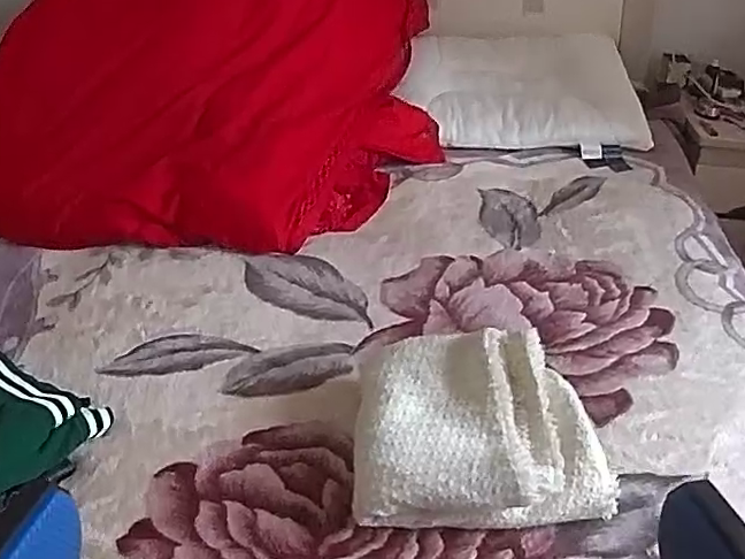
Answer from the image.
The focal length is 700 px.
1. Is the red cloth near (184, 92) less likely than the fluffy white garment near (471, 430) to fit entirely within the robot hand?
Yes.
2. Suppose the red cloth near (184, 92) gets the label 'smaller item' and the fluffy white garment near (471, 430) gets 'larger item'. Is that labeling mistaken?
Yes.
